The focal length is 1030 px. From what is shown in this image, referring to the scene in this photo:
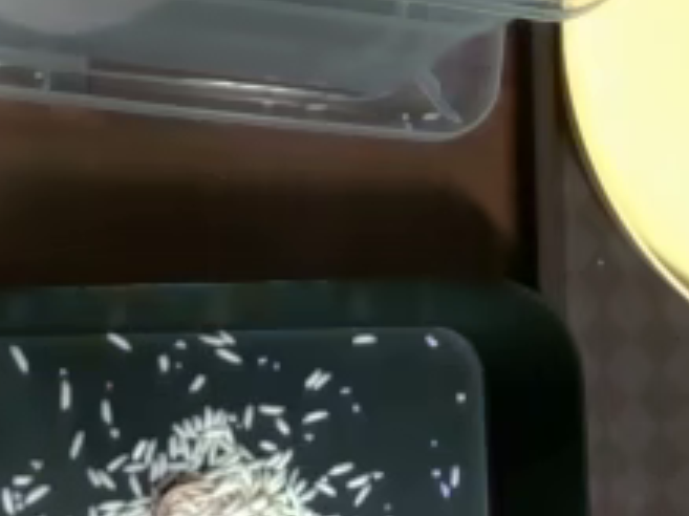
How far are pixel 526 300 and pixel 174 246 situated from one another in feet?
0.303

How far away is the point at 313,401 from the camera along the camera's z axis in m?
0.272

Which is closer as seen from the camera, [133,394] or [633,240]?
[133,394]

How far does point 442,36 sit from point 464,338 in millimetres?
91

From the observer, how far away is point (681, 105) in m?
0.307

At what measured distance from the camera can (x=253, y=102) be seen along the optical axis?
276 millimetres

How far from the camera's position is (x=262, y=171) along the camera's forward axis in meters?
0.278

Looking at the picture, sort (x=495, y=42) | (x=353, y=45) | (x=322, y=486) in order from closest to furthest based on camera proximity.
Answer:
(x=353, y=45)
(x=322, y=486)
(x=495, y=42)

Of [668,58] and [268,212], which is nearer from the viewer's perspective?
[268,212]

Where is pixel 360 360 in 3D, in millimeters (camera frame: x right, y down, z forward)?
(4, 28, 276)

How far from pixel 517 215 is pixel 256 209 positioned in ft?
0.246

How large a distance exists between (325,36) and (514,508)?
5.30 inches

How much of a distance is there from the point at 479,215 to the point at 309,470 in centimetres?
8.6

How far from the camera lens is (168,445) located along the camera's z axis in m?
0.260

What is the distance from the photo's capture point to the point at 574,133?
0.295m

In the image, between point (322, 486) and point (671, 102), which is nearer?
point (322, 486)

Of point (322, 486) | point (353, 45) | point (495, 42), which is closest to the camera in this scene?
point (353, 45)

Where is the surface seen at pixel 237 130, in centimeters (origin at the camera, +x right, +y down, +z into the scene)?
(-2.9, -3.4, 27.8)

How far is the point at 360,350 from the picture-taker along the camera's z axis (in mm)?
277

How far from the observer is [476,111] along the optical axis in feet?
0.950

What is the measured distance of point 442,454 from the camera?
0.915 ft

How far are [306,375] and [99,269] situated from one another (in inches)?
2.40

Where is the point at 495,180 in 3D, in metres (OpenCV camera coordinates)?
(0.043, -0.021, 0.294)
